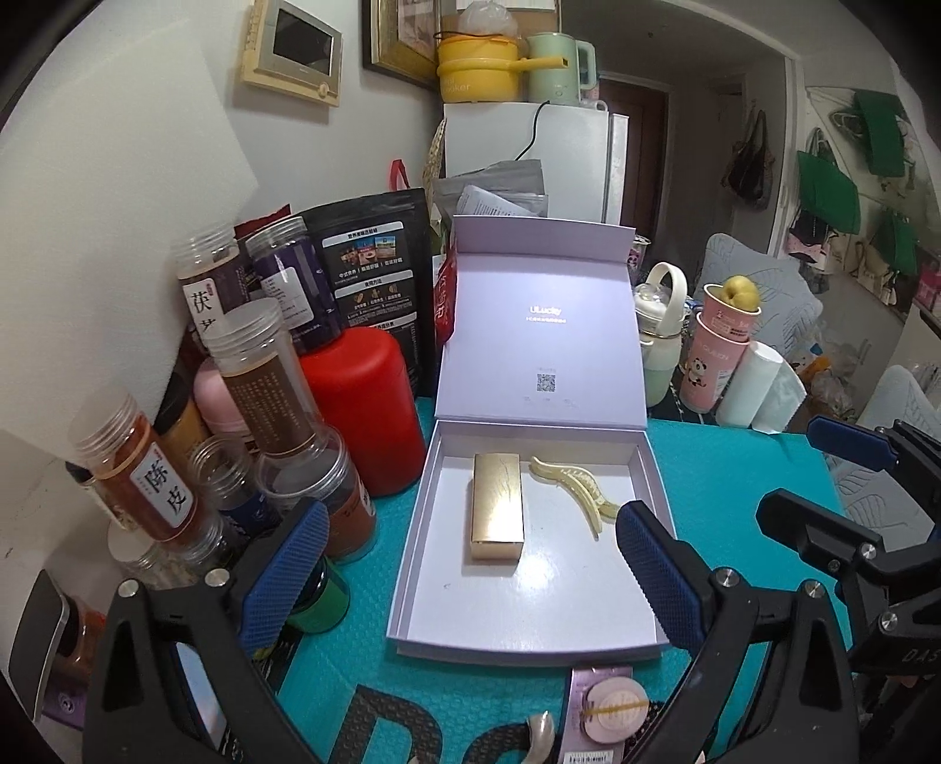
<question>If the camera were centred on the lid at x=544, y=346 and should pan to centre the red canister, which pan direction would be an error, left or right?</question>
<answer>right</answer>
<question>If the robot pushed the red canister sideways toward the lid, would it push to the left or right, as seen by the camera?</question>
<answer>right</answer>
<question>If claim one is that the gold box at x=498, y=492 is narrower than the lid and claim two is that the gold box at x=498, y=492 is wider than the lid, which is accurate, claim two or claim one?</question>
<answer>claim one</answer>
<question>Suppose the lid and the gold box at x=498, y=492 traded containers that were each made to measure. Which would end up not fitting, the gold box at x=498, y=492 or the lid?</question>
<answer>the lid</answer>
